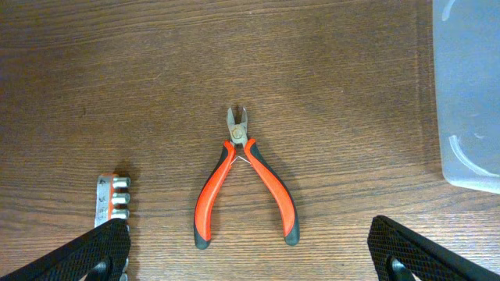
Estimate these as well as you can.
If the metal bit holder at x=113, y=184 were slid straight up to the top edge of the photo, would it still be in the right half?
a) no
b) yes
a
If each half of the frame held a separate inventory, which half's inventory, right or left, would contain the metal bit holder at x=113, y=184?
a) left
b) right
a
